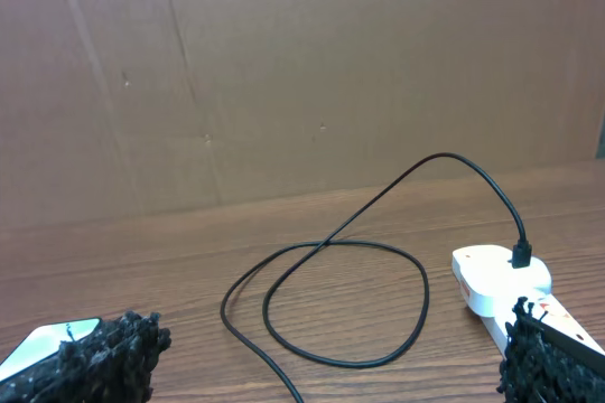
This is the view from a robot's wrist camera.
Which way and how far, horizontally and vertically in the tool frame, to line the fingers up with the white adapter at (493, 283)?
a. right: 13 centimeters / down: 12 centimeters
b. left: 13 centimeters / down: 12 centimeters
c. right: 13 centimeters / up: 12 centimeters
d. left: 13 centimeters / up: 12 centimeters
a

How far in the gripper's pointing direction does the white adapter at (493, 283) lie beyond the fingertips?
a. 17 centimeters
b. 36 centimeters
a

